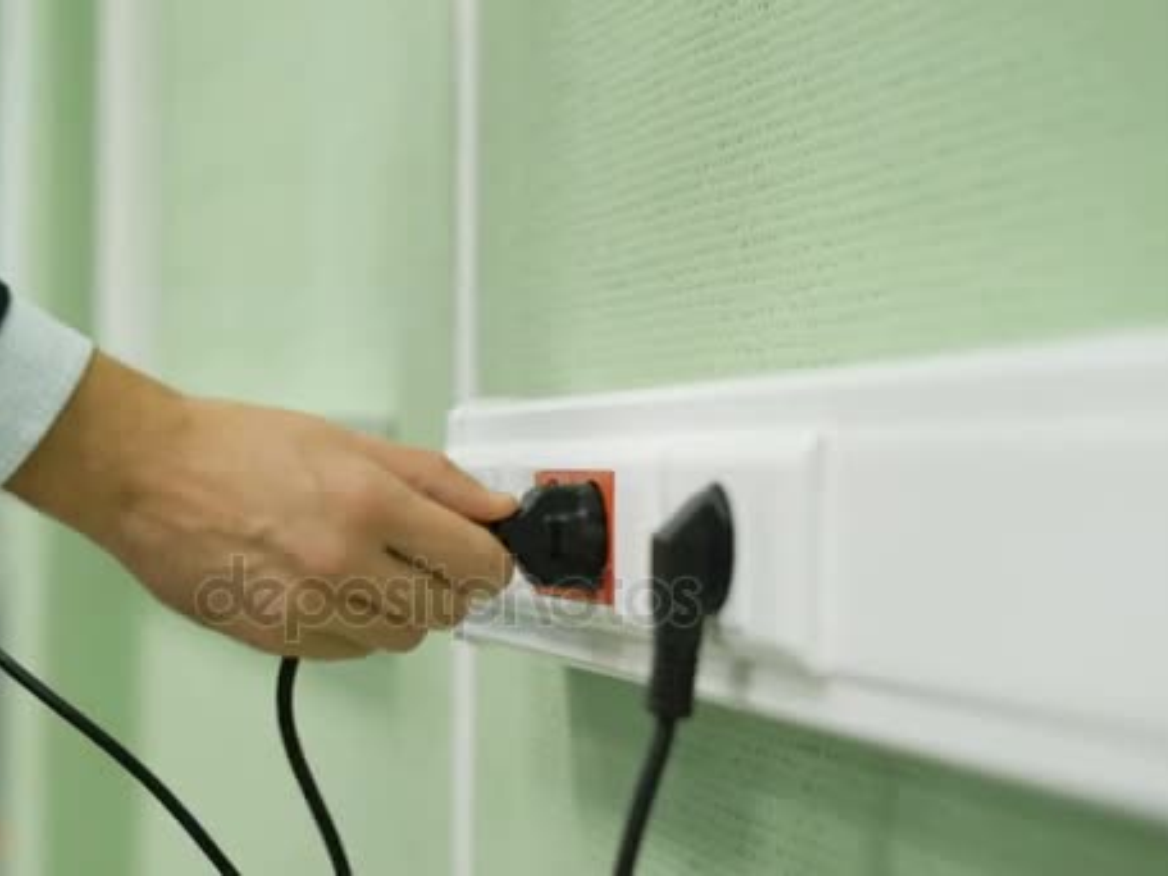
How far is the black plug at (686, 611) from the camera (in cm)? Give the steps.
Edges: (692, 495), (688, 716)
True span ≈ 6.5 cm
Span in pixels = √((692 - 688)² + (716 - 495)²) = 221 px
Focal length ≈ 1350 px
Distance from the camera = focal length × true span / span in pixels = 1350 × 6.5 / 221 = 39.7 cm
